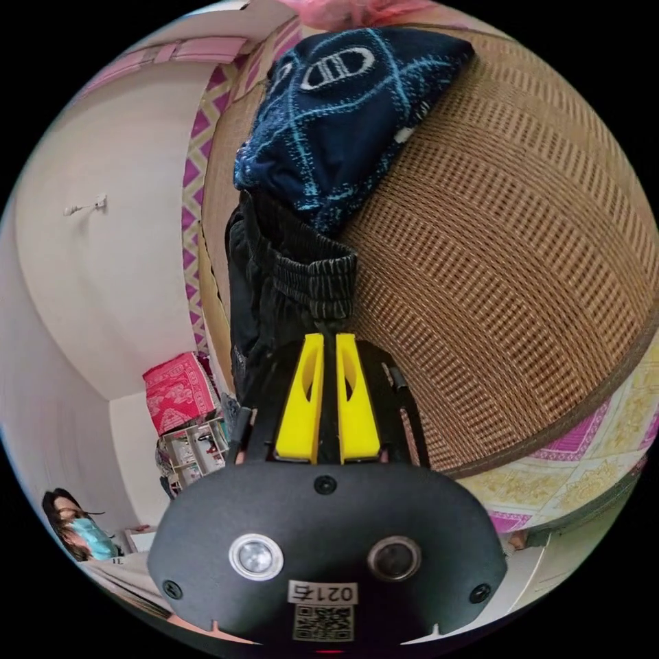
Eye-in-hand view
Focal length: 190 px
### Depth of the spot at pixel (430, 255) from the viewer? Measure in centimeters. Number only.
12.7

### Along the optical axis, what's the offset from the spot at pixel (375, 421) to the spot at pixel (410, 312)? Measure in centimeters. Number only.
8.5

### what is distance of the spot at pixel (386, 239) to the camera
Measure in centimeters. Number only.
15.1

### closer one? the spot at pixel (228, 414) / the spot at pixel (404, 217)
spot at pixel (404, 217)

### The spot at pixel (165, 410) — depth? Measure in centimeters. Number only.
189.3

### Estimate the true distance between the spot at pixel (375, 421) and the spot at pixel (404, 217). Measure in centimeters. Number only.
14.7

### How far are the spot at pixel (430, 255) and the spot at pixel (386, 239) from each other? Measure in centimeters. Number only.
4.2

